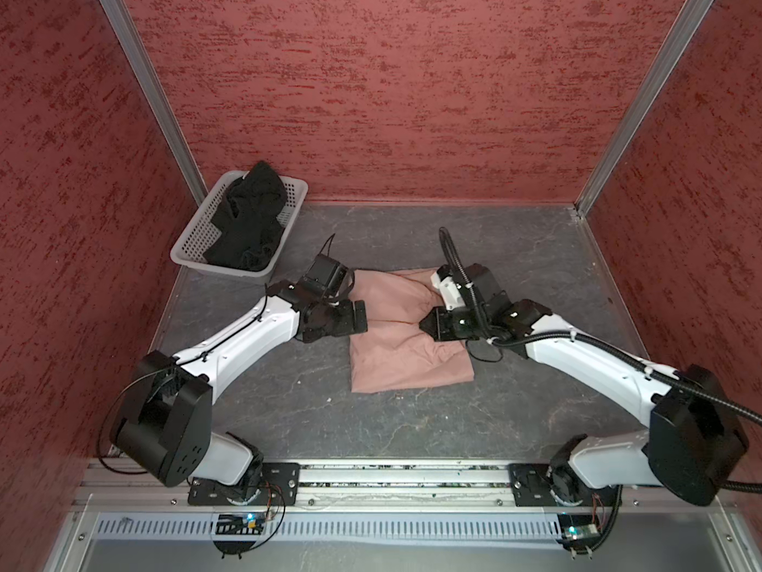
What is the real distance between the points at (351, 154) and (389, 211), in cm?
21.6
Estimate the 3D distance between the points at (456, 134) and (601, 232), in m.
0.552
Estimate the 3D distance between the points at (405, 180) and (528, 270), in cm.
43.9
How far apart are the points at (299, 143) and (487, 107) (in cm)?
50.9
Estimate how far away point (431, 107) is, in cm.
100.4
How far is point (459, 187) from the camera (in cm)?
122.0
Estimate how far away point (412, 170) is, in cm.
116.8
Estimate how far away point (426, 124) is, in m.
1.040
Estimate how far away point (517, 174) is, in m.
1.177
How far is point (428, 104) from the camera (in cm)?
99.8
